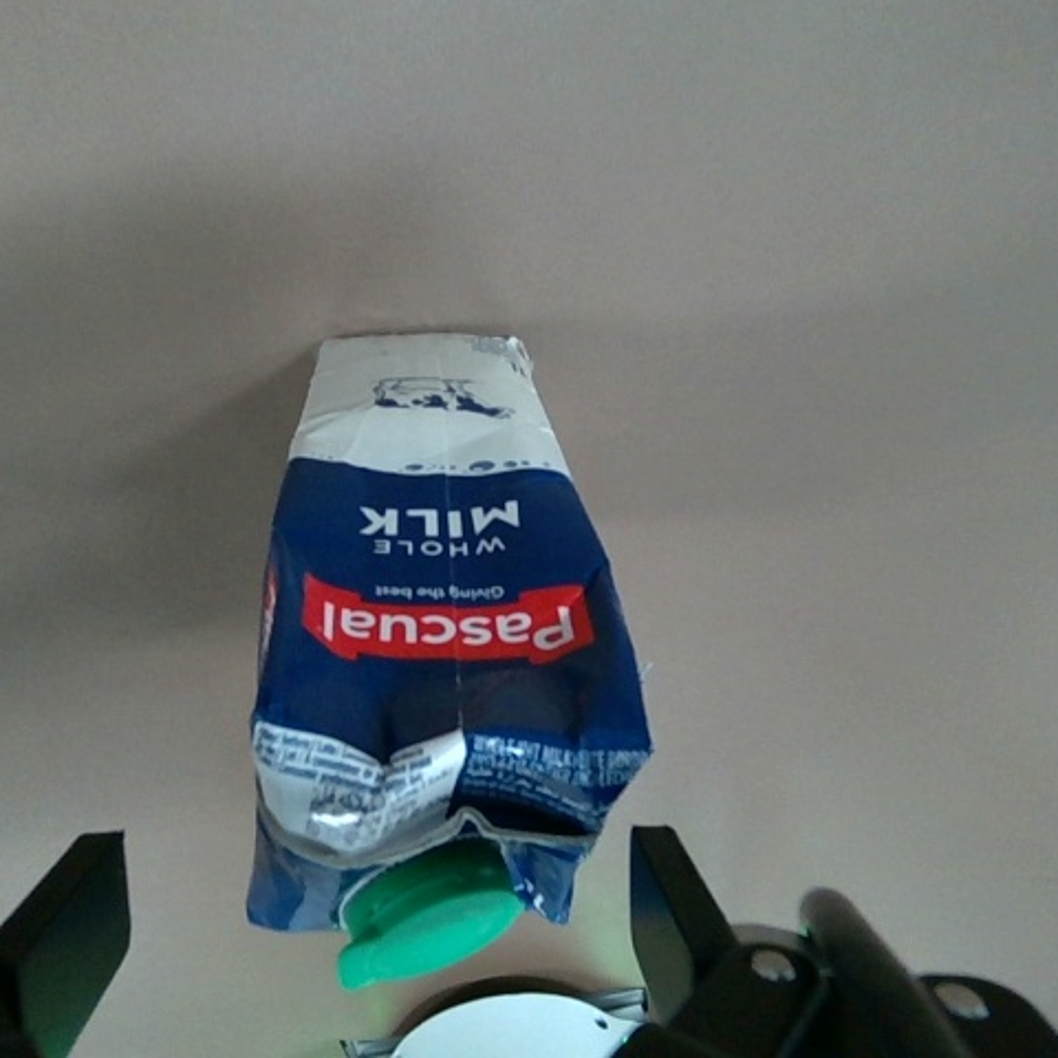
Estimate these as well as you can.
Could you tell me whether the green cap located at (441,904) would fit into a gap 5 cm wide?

yes

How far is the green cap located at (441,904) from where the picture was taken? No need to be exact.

Roughly 14 cm from the viewpoint.

